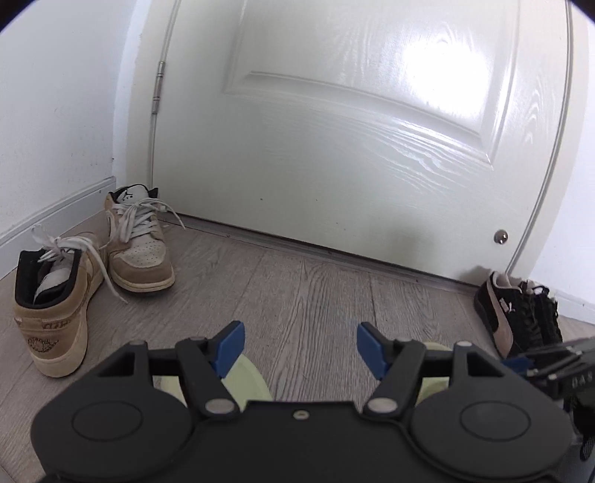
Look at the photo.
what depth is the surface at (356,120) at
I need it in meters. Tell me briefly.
0.404m from the camera.
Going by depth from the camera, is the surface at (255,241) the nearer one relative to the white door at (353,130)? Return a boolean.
False
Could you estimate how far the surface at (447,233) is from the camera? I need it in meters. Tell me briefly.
I'd estimate 0.471m.
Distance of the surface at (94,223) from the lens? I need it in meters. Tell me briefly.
About 0.436m from the camera.
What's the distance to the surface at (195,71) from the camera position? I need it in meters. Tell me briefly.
0.387m, roughly.
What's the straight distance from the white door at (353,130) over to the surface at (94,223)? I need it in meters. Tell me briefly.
Around 0.519m, point to point.
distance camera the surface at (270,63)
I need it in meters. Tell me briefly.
Its depth is about 0.373m.
